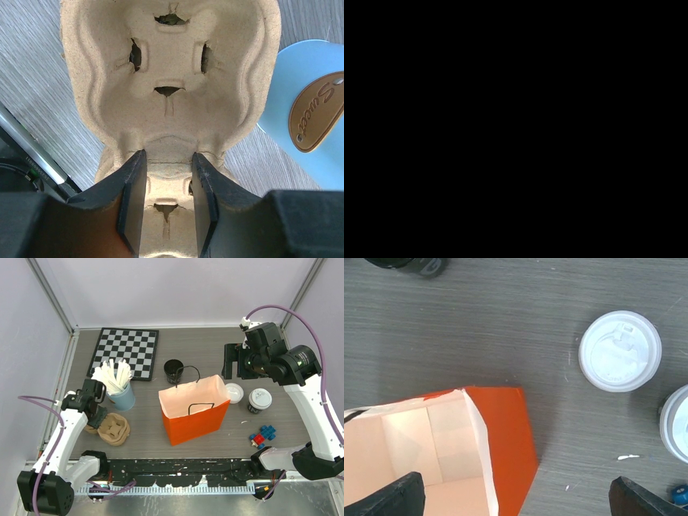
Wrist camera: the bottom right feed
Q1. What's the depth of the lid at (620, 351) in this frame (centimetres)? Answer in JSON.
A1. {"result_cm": 41.0}

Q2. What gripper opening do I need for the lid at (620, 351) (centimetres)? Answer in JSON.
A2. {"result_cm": 9.5}

